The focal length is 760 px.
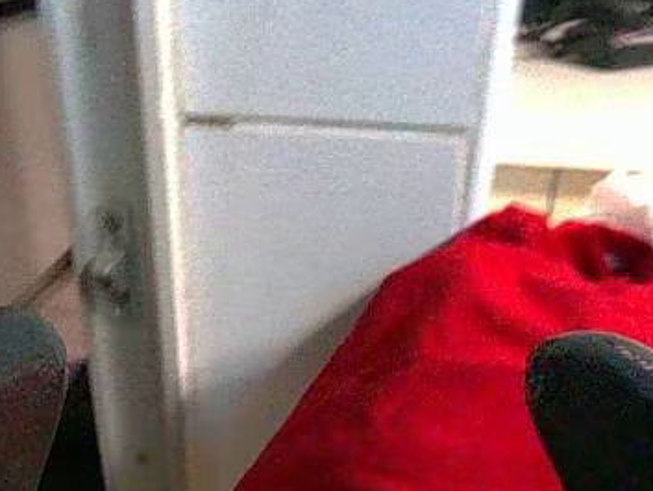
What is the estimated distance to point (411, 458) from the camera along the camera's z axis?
0.776ft

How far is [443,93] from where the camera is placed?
1.005 feet

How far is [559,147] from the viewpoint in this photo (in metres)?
0.546

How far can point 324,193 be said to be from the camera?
0.329 metres

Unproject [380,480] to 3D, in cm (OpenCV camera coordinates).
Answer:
(1.7, 7.5, 23.6)

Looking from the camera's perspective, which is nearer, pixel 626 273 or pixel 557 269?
pixel 557 269

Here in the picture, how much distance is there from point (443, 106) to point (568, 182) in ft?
0.915

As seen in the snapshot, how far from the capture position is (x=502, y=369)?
0.816 feet

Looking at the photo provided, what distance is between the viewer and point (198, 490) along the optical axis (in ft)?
1.369

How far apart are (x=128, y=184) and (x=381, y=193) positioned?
0.112 meters

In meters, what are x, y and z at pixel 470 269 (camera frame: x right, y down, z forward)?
(0.050, 0.009, 0.273)

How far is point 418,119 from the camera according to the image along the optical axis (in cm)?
31.1

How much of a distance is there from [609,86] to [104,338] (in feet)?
1.525

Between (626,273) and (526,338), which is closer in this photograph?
(526,338)

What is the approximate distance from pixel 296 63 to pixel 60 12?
0.098 metres

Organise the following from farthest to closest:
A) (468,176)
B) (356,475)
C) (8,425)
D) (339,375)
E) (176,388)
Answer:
(176,388), (468,176), (339,375), (356,475), (8,425)

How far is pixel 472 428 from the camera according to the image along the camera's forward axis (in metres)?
0.238

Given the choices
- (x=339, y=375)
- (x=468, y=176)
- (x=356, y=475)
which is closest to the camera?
(x=356, y=475)

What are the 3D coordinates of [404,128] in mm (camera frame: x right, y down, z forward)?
(31, -47, 314)

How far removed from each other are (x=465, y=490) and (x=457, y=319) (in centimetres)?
5.9

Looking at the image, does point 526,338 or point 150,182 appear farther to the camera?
point 150,182

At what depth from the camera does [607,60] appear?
0.680 m
